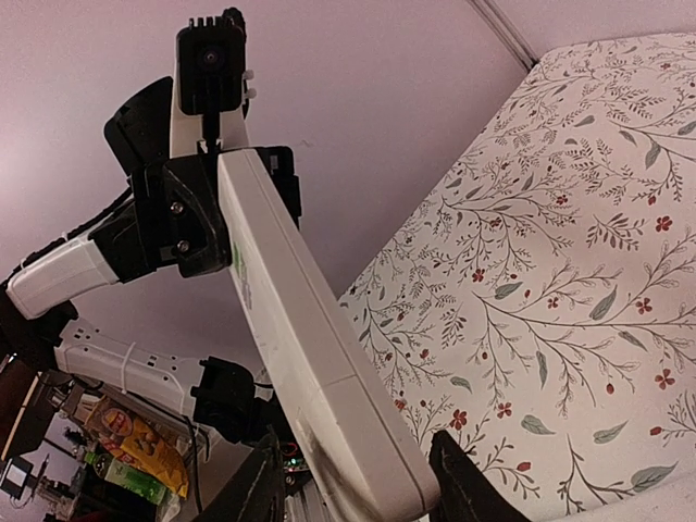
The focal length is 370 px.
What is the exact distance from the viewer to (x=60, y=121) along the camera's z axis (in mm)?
449

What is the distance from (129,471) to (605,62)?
1197 mm

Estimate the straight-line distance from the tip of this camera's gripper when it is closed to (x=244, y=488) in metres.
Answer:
0.04

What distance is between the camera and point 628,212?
273 mm

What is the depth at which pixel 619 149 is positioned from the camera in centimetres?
31.6

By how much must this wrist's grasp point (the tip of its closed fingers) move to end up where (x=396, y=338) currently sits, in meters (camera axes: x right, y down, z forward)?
(0.055, 0.044, 0.347)

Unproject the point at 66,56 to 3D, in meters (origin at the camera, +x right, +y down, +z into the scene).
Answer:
(-0.460, -0.330, 0.417)

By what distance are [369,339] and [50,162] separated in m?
0.59

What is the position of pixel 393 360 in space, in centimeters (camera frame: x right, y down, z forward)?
(5.0, 11.8, 42.0)

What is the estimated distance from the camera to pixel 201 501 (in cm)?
54.0

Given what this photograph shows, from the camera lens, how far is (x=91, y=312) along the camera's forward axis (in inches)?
22.05

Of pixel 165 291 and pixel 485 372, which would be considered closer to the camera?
pixel 485 372

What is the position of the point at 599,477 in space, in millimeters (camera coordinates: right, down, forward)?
(163, 143, 175)

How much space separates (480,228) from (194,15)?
53.6 cm

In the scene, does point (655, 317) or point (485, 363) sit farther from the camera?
point (485, 363)

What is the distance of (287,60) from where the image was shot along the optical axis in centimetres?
53.0

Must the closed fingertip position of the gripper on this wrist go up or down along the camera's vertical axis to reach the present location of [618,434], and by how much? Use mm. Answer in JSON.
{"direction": "down", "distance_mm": 65}

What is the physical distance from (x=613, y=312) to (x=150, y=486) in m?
0.93

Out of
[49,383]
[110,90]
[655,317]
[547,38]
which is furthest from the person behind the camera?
[49,383]

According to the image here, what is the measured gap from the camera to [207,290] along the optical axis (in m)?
0.61

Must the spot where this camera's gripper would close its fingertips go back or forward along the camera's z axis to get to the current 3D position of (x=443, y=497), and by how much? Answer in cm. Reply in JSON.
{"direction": "back", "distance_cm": 2.0}

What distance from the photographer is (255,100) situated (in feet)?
1.76

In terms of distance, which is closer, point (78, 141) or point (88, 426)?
point (78, 141)

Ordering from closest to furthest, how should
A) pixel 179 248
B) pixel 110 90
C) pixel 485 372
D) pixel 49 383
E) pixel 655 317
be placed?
1. pixel 179 248
2. pixel 655 317
3. pixel 485 372
4. pixel 110 90
5. pixel 49 383

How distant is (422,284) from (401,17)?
462 millimetres

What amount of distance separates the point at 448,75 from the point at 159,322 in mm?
690

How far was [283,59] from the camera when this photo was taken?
52.7 cm
